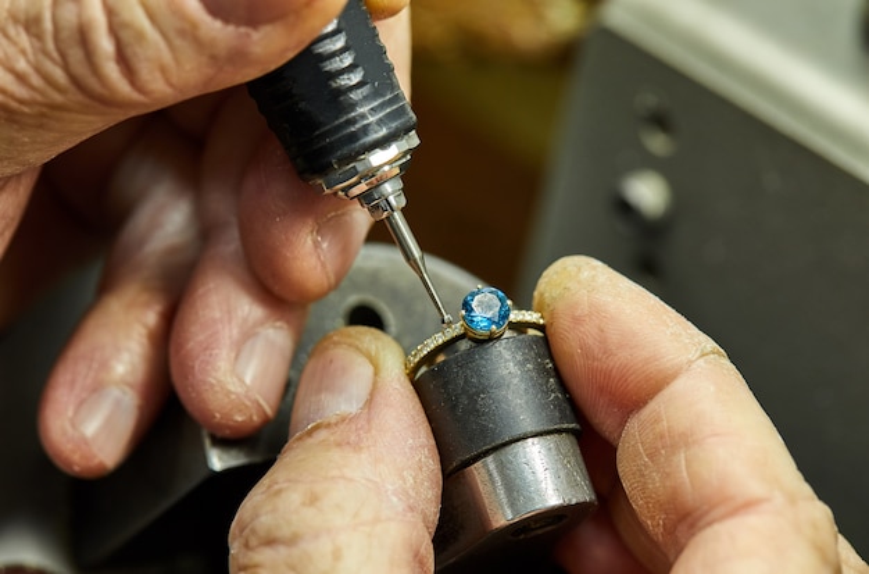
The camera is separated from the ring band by 22 centimeters.
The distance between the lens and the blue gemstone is 22 centimeters.
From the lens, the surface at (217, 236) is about 26 centimeters away.
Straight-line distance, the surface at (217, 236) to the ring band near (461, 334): 6 centimeters.
